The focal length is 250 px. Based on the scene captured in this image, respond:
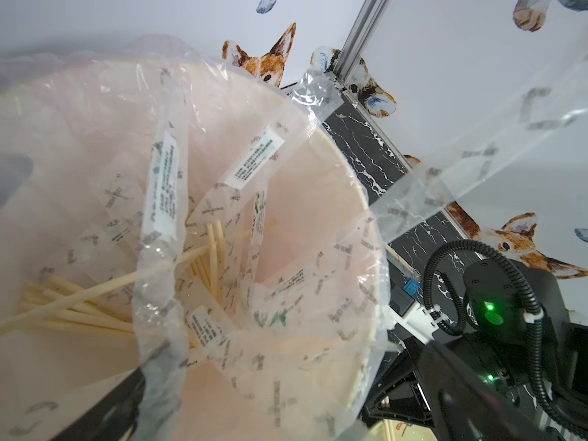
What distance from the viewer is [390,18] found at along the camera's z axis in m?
0.470

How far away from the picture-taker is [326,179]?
14.4 cm

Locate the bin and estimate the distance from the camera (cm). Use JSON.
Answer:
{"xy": [355, 182], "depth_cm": 13.9}

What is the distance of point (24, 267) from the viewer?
0.421 ft

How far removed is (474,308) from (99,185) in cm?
28.1

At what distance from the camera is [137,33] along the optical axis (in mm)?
276

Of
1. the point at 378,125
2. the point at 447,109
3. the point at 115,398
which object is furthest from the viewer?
the point at 378,125

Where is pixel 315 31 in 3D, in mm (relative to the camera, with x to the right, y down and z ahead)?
(41, -329, 452)

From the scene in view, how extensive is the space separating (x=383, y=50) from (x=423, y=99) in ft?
0.429

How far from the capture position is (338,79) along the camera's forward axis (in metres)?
0.582

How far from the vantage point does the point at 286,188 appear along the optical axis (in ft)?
0.509

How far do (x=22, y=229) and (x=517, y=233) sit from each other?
0.688 m

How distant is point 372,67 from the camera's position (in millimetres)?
546

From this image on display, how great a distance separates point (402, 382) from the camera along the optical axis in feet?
0.870

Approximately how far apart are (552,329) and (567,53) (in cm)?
39.2

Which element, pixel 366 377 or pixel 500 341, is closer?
pixel 366 377

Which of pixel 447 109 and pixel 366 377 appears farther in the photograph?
pixel 447 109

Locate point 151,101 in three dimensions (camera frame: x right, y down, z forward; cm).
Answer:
(-7.7, -6.1, 13.6)
